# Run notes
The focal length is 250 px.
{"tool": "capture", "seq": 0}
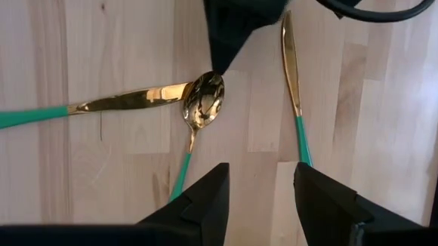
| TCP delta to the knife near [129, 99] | 13 centimeters to the left; 0 centimeters up; 15 centimeters forward |
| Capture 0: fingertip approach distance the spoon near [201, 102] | 18 centimeters |
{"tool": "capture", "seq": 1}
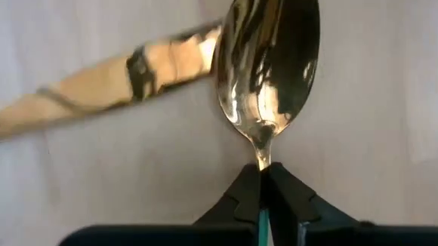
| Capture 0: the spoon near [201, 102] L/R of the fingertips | left |
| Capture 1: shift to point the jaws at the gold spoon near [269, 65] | 0 centimeters to the right; 5 centimeters up |
